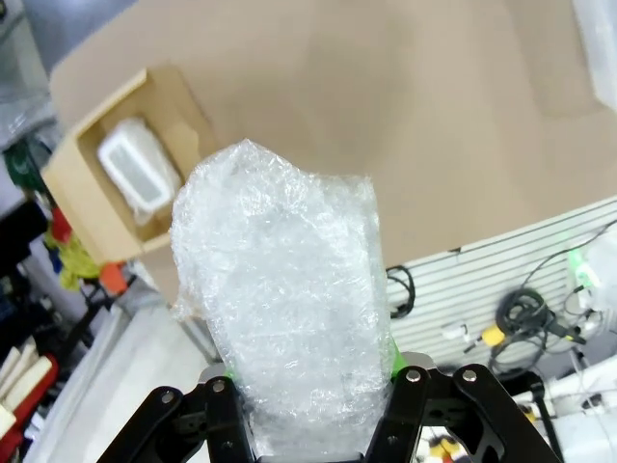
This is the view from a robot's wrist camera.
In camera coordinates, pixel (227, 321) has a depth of 4.0 in.
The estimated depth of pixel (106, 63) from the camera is 18.5 in.
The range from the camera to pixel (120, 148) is 18.4 in.
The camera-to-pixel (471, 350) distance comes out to 35.1 in.
